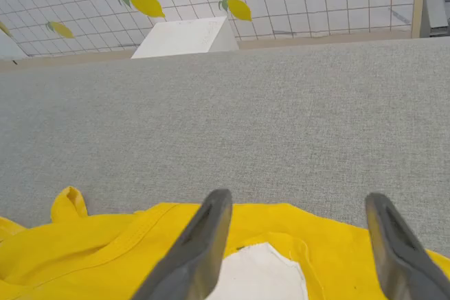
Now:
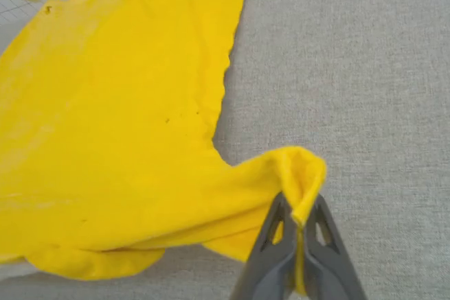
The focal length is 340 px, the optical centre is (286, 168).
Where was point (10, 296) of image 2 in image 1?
out of view
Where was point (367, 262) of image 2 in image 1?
out of view
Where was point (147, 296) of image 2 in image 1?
out of view
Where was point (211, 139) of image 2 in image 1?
hidden
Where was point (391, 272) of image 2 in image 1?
out of view
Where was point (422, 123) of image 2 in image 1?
out of view
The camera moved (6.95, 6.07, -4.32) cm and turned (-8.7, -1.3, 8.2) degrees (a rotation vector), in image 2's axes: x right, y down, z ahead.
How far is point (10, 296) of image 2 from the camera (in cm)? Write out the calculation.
In image 1: out of view, so can't triangulate
Estimated depth ≈ 24.8 cm
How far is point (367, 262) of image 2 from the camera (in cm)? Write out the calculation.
In image 1: out of view, so can't triangulate
Estimated depth ≈ 18.1 cm
